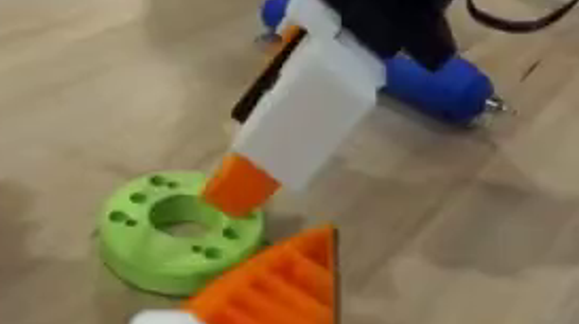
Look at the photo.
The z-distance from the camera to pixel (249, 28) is 68.2 cm.
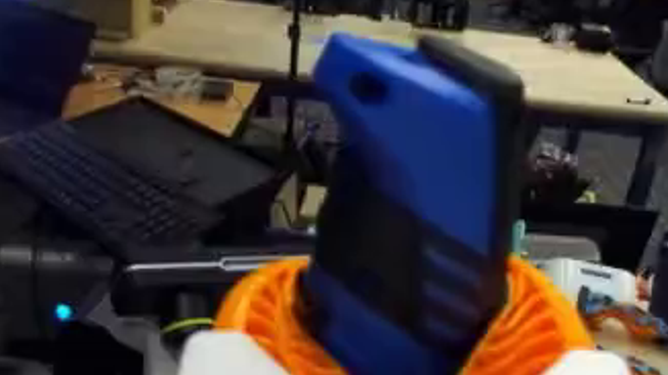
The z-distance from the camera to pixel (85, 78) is 185.3 cm.
